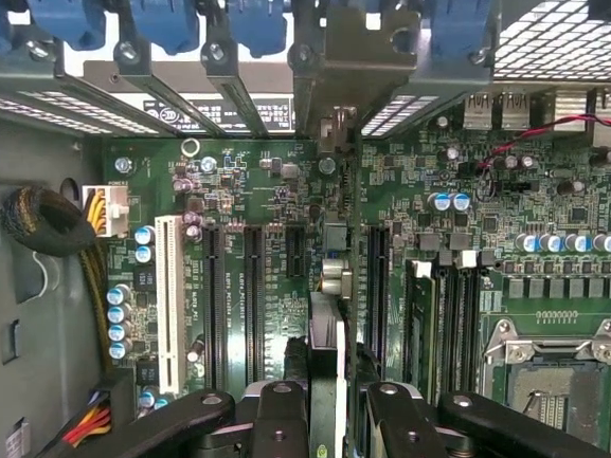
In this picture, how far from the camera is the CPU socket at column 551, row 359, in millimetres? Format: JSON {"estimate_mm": 216}
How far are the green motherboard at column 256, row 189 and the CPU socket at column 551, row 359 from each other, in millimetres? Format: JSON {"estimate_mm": 176}
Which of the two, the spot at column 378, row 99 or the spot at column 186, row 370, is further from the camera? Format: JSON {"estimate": "spot at column 186, row 370"}
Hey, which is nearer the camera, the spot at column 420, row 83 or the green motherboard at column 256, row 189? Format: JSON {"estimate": "spot at column 420, row 83"}
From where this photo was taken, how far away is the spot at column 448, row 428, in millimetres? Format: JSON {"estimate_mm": 99}
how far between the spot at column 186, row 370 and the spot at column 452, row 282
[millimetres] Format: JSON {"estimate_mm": 141}
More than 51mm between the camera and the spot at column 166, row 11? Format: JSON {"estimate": true}
